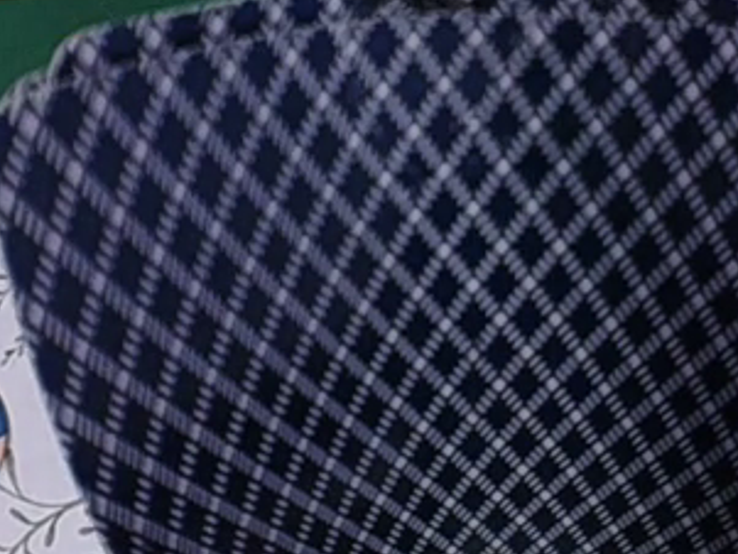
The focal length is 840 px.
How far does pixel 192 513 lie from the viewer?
56 mm

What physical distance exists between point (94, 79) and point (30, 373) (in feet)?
0.691

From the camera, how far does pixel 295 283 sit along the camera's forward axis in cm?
5.0

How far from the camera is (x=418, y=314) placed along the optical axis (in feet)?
0.172

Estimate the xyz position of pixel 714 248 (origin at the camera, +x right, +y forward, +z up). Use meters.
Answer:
(0.022, 0.050, 0.001)

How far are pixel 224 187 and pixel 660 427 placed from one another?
3.5 centimetres

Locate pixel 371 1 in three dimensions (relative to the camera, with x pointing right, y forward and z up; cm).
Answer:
(0.0, 4.4, 1.5)

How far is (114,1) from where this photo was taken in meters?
0.241

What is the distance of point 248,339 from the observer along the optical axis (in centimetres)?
5.1

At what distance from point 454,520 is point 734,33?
0.040 m

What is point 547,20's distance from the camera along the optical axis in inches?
1.78

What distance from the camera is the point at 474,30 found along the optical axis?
0.044 metres

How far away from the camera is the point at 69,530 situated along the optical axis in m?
0.229

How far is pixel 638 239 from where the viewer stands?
5.1 centimetres

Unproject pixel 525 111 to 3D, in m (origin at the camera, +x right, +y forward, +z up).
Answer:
(0.009, 0.047, 0.010)

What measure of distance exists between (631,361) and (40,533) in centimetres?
21.8

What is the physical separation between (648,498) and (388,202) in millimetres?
32
